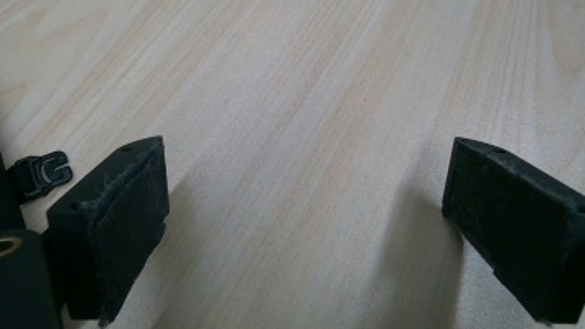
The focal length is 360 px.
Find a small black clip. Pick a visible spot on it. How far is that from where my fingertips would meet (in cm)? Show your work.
Where the fingertips would meet: at (305, 158), depth: about 11.4 cm
Small black clip: at (38, 173), depth: about 10.2 cm
Forward = object depth - fingertip depth = 10.2 - 11.4 = -1.2 cm
Right of the fingertips: about -7.9 cm
Down from the fingertips: about 0.4 cm
Total distance = sqrt(forward^2 + right^2 + down^2) = sqrt((-1.2)^2 + (-7.9)^2 + 0.4^2) = 8.0 cm
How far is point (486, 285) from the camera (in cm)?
9.5
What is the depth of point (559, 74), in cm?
12.8
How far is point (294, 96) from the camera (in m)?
0.12
